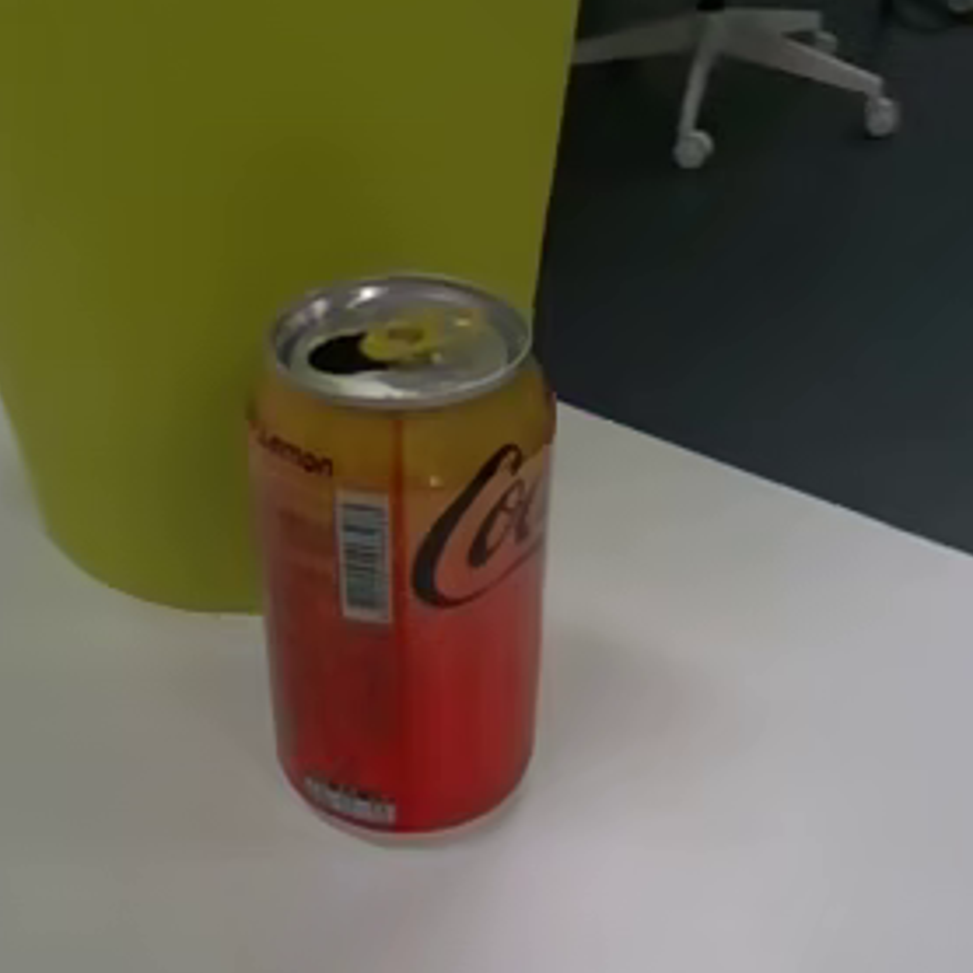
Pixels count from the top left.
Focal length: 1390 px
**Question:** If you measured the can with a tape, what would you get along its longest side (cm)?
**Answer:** 12.9

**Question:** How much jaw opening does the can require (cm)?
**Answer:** 6.1

